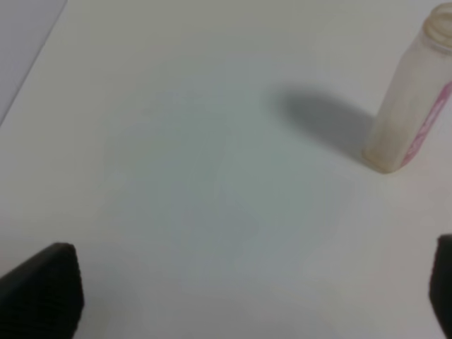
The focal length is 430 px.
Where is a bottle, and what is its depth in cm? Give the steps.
Position in the image: (419, 91)
Opposite edges: (393, 77), (446, 100)
Apparent size = √((446 − 393)² + (100 − 77)²) = 58 px
True size ≈ 4.3 cm
Depth = focal length × true size / apparent size = 430 × 4.3 / 58 = 31.9 cm
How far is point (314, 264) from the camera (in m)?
0.334
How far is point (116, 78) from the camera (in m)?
0.482
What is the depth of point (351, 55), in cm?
50.3
